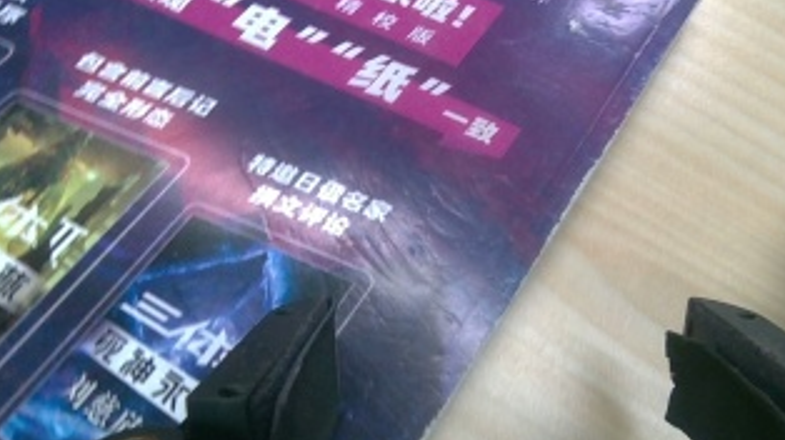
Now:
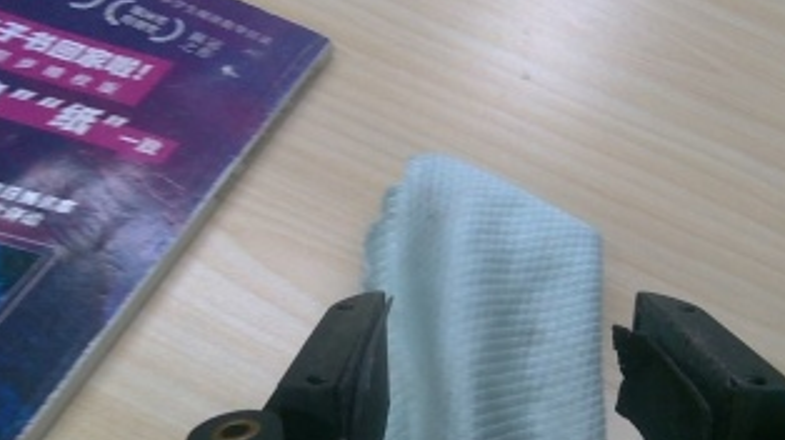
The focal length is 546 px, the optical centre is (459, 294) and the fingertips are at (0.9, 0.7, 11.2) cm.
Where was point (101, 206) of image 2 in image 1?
[424, 215]
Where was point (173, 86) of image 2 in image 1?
[507, 41]
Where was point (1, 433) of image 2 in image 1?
out of view
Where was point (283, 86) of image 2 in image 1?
[650, 58]
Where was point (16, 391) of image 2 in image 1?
out of view
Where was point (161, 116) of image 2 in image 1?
[494, 85]
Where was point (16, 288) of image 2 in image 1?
[320, 329]
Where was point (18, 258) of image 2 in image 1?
[322, 284]
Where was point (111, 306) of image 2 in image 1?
[449, 374]
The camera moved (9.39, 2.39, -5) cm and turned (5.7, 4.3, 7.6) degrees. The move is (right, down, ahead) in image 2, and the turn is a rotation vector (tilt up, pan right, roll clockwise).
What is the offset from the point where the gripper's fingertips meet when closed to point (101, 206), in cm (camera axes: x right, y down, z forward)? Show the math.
Same point in image 1: (424, 215)
Lens distortion: small
Without the rotation = (424, 215) rotated by (-5.7, -4.3, -7.6) degrees = (377, 277)
Shift in x = 377 - 101 = 276 px
Pixels from centre = 377 - 459 = -82 px
Depth = (focal length * move right - pixels from centre * move ahead) / shift = (546 * 9.39 - (-82) * (-5)) / 276 = (5126.94 - 410) / 276 = 4716.94 / 276 = 17.1 cm
Right of the camera = (x - centre x) * depth / focal length = (101 - 459) * 17.1 / 546 = -11.2 cm
Down from the camera = (y - centre y) * depth / focal length = (206 - 294) * 17.1 / 546 = -2.8 cm
Offset = (right, down, depth) - fingertips = (-11.2, -2.8, 17.1) - (0.9, 0.7, 11.2) = (-12.1, -3.5, 5.9) cm
Would the fingertips close on that exact spot? no
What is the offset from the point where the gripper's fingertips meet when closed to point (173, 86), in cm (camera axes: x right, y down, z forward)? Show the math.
Same point in image 1: (507, 41)
Lens distortion: small
Without the rotation = (507, 41) rotated by (-5.7, -4.3, -7.6) degrees = (436, 103)
Shift in x = 436 - 173 = 263 px
Pixels from centre = 436 - 459 = -23 px
Depth = (focal length * move right - pixels from centre * move ahead) / shift = (546 * 9.39 - (-23) * (-5)) / 263 = (5126.94 - 115) / 263 = 5011.94 / 263 = 19.1 cm
Right of the camera: about -10.1 cm
Down from the camera: about -7.4 cm
Offset = (right, down, depth) - fingertips = (-10.1, -7.4, 19.1) - (0.9, 0.7, 11.2) = (-11.0, -8.1, 7.9) cm
Would the fingertips close on that exact spot? no
